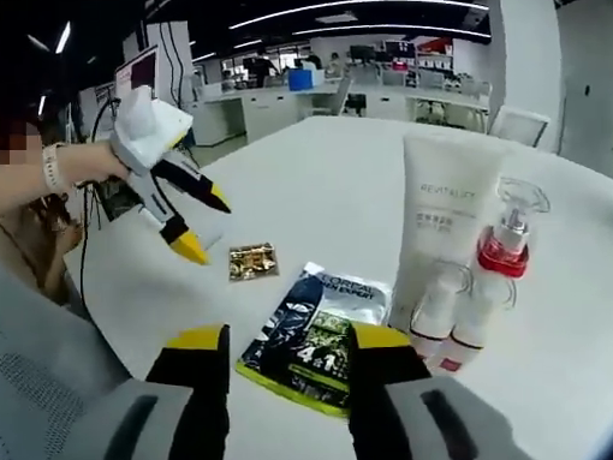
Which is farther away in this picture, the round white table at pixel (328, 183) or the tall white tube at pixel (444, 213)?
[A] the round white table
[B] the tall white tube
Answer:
[A]
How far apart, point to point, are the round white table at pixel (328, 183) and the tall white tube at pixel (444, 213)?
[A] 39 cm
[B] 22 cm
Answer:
[A]
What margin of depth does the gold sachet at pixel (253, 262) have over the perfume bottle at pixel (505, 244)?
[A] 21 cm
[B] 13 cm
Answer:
[A]
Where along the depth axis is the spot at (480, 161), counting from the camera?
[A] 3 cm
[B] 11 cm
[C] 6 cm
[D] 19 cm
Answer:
[B]
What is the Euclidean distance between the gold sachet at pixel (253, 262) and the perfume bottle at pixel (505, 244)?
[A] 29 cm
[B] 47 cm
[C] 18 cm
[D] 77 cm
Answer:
[A]
